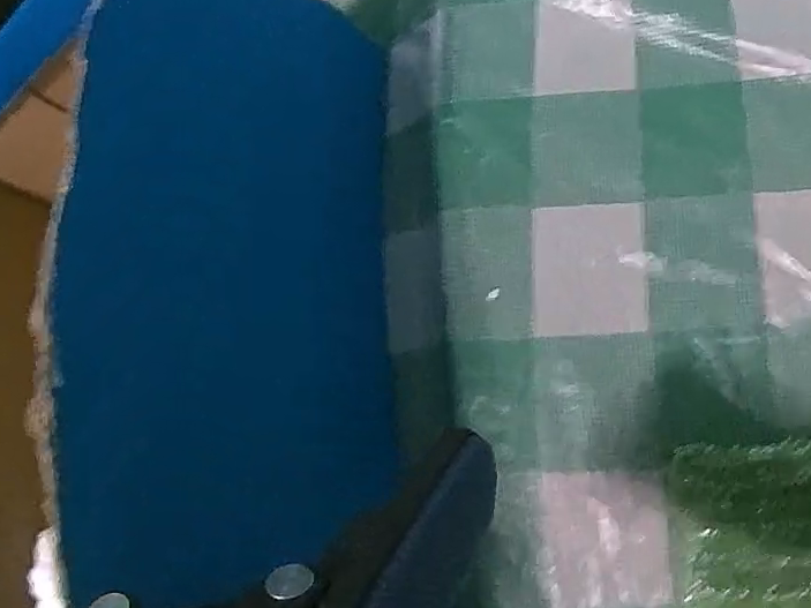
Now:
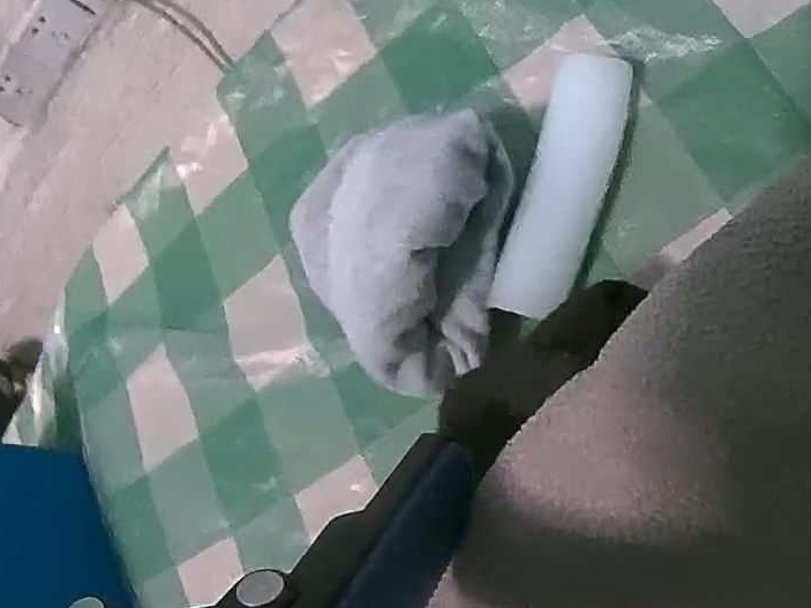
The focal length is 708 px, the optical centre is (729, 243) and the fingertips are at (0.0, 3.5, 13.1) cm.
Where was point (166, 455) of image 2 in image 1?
[575, 90]
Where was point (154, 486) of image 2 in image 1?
[539, 114]
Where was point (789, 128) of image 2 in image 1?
out of view
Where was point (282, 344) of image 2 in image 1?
[801, 50]
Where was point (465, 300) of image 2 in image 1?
out of view
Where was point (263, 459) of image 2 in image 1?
[728, 145]
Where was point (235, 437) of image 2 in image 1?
[693, 110]
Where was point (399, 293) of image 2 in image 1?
out of view
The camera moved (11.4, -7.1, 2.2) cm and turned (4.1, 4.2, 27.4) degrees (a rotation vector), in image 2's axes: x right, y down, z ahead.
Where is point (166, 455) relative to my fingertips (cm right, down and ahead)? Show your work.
In image 1: (575, 90)
Lens distortion: too large to triangulate
Estimated depth: about 16.8 cm
Right of the camera: about -18.3 cm
Down from the camera: about 6.9 cm
Offset = (right, down, depth) - fingertips = (-18.3, 6.9, 16.8) - (0.0, 3.5, 13.1) = (-18.3, 3.4, 3.7) cm
If I closed now, would that point be between the fingertips? no
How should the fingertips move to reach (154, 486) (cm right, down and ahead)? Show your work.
In image 1: (539, 114)
Lens distortion: too large to triangulate
Estimated depth: about 16.4 cm
Right of the camera: about -18.8 cm
Down from the camera: about 8.0 cm
Offset = (right, down, depth) - fingertips = (-18.8, 8.0, 16.4) - (0.0, 3.5, 13.1) = (-18.8, 4.5, 3.3) cm
If I closed now, would that point be between the fingertips? no
